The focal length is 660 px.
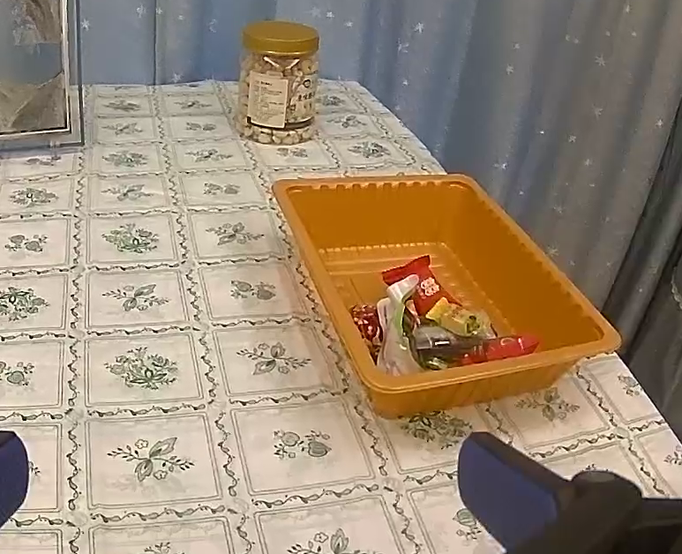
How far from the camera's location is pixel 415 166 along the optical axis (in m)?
0.800

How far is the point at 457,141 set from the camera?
1.278m

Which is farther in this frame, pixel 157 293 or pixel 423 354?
pixel 157 293

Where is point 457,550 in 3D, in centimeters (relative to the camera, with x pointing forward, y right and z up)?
(38.4, 7.7, -16.9)

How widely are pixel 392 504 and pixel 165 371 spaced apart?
0.193 m

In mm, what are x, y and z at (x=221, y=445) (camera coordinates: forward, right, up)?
(426, -79, -113)

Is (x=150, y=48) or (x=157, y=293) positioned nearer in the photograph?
(x=157, y=293)

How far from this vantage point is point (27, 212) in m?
0.612

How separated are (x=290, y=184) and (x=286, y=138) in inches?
8.88

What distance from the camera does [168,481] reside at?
0.393 metres

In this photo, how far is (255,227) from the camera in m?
0.654

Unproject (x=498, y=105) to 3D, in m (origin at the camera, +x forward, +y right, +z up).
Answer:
(1.181, 0.300, 0.316)

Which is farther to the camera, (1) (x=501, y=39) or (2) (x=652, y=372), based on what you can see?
(2) (x=652, y=372)

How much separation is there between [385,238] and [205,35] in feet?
1.834

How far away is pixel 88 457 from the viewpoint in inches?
15.59

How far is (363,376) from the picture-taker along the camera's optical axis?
0.411m

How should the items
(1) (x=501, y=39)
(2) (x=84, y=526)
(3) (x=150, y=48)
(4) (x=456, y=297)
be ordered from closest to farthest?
1. (2) (x=84, y=526)
2. (4) (x=456, y=297)
3. (3) (x=150, y=48)
4. (1) (x=501, y=39)

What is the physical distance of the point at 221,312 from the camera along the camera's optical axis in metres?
0.539

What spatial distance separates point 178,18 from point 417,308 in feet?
2.150

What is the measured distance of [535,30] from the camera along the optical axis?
3.605 feet

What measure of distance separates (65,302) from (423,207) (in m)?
0.353

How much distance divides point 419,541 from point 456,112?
101.1cm

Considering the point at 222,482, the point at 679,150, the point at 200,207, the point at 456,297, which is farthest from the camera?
the point at 679,150
